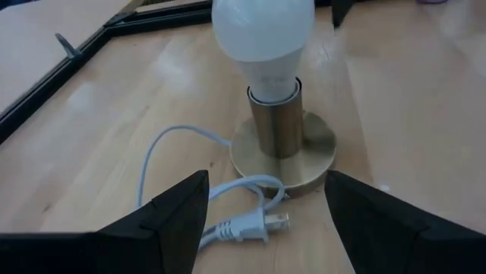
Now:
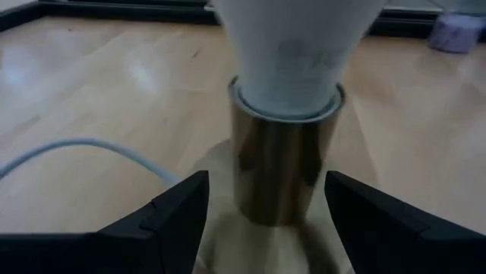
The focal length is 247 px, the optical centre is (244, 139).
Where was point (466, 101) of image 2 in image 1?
[436, 45]
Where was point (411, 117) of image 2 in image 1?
[388, 66]
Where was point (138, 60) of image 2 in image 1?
[190, 59]
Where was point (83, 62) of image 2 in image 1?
[154, 67]
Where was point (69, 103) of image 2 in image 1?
[158, 96]
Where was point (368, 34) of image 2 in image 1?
[366, 0]
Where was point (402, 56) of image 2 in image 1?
[393, 15]
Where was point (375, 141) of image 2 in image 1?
[359, 86]
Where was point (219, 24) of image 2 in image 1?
hidden
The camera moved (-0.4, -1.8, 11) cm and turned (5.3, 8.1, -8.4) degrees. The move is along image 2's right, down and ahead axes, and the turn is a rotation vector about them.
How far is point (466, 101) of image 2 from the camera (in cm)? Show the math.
Match in image 1: (436, 45)
Lens distortion: small
With the camera's turn undone = (436, 45) rotated by (-5.3, -8.1, 8.4) degrees = (390, 101)
Shift in x = 390 - 466 = -76 px
Pixels from centre = 390 - 244 = 146 px
Depth = (focal length · move right - pixels from centre · move ahead) / shift = (247 · (-0.4) - 146 · 11) / (-76) = (-98.8 - 1606) / (-76) = -1704.8 / (-76) = 22.4 cm
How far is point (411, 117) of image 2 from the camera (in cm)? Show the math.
Match in image 1: (388, 66)
Lens distortion: small
With the camera's turn undone = (388, 66) rotated by (-5.3, -8.1, 8.4) degrees = (349, 112)
Shift in x = 349 - 411 = -62 px
Pixels from centre = 349 - 244 = 105 px
Depth = (focal length · move right - pixels from centre · move ahead) / shift = (247 · (-0.4) - 105 · 11) / (-62) = (-98.8 - 1155) / (-62) = -1253.8 / (-62) = 20.2 cm
